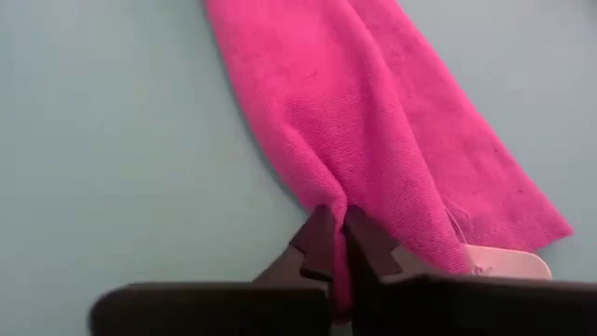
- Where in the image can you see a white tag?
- (504, 264)
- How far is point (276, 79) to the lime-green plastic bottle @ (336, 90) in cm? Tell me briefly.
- No lime-green plastic bottle in view, so I can't say.
